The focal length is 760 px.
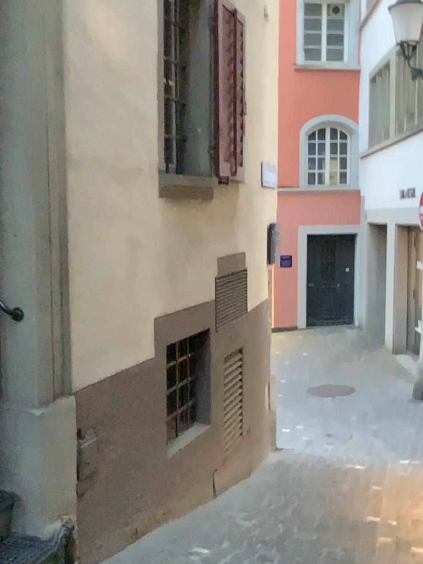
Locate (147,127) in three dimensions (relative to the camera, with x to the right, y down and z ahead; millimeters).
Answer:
(-362, -880, 4325)

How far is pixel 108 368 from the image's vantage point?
389 cm

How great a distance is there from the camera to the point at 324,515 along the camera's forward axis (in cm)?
480

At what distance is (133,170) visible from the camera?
413 centimetres

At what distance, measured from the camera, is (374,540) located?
4.40 metres

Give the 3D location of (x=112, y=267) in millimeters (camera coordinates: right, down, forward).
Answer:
(-511, -74, 3895)

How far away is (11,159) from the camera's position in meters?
3.19

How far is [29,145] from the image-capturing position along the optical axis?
3.16 meters

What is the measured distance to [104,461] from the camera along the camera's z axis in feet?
12.6

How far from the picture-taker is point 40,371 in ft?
10.7

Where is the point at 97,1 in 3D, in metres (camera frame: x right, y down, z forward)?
(-0.55, -1.36, 3.68)

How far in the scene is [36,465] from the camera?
3.29 meters
